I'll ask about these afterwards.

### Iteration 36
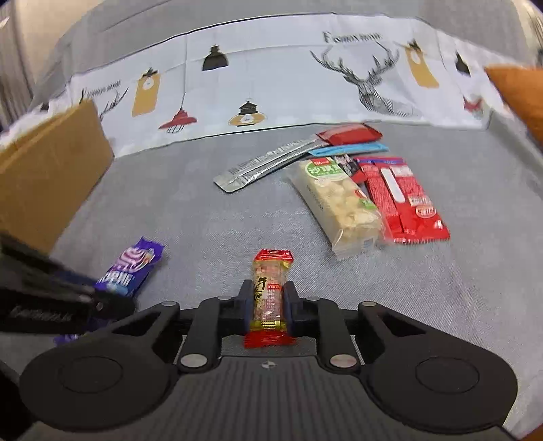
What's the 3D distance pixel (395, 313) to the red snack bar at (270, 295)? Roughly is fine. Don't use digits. Seven centimetres.
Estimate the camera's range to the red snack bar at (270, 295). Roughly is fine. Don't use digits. Thirteen centimetres.
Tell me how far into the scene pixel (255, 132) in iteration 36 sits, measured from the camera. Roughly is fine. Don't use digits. Thirty-seven centimetres.

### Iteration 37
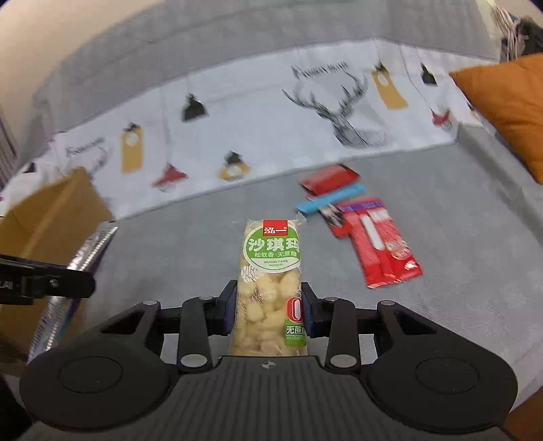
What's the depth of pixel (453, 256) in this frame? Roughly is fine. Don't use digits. Twenty-four centimetres.
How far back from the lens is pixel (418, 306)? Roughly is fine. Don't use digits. Twenty-one centimetres.
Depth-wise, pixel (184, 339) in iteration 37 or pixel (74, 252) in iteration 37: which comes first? Pixel (184, 339) in iteration 37.
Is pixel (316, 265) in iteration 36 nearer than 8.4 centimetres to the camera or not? Nope.
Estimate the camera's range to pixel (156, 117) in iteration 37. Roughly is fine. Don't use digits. Fifty centimetres.
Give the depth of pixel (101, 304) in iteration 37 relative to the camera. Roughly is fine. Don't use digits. Twenty-nine centimetres.
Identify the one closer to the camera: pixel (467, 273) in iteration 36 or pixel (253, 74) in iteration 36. Pixel (467, 273) in iteration 36.
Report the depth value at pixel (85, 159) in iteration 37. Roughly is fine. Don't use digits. Fifty-one centimetres.
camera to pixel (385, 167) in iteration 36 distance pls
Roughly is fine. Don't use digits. Twenty-six centimetres.
